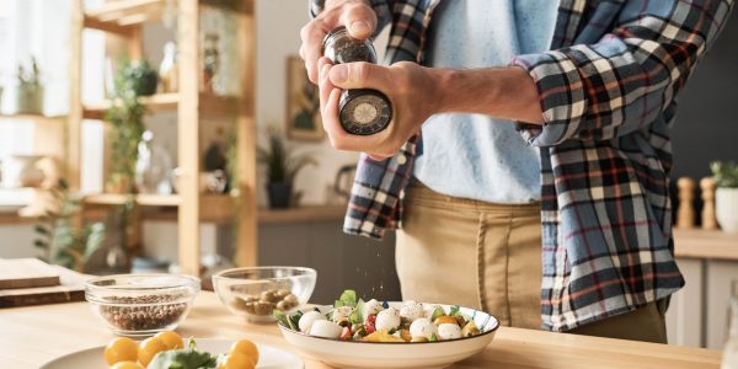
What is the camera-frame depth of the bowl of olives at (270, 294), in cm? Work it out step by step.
Edges: (211, 281), (316, 281)
Physical span across the view ≈ 14.8 cm
Span in the image = 316 - 211 = 105 px
Focal length ≈ 760 px
Depth = focal length × physical span / span in the image = 760 × 14.8 / 105 = 107.1 cm
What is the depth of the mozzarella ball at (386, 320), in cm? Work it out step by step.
Edges: (375, 320), (400, 320)
Physical span across the view ≈ 2.7 cm
Span in the image = 400 - 375 = 25 px
Depth = focal length × physical span / span in the image = 760 × 2.7 / 25 = 82.1 cm
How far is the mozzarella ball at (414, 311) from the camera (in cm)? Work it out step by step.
Edges: (399, 311), (426, 311)
Physical span across the view ≈ 3.1 cm
Span in the image = 426 - 399 = 27 px
Depth = focal length × physical span / span in the image = 760 × 3.1 / 27 = 87.3 cm
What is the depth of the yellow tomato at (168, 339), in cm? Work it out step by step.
Edges: (161, 331), (180, 348)
Physical span across the view ≈ 2.5 cm
Span in the image = √((180 - 161)² + (348 - 331)²) = 25 px
Depth = focal length × physical span / span in the image = 760 × 2.5 / 25 = 76.0 cm
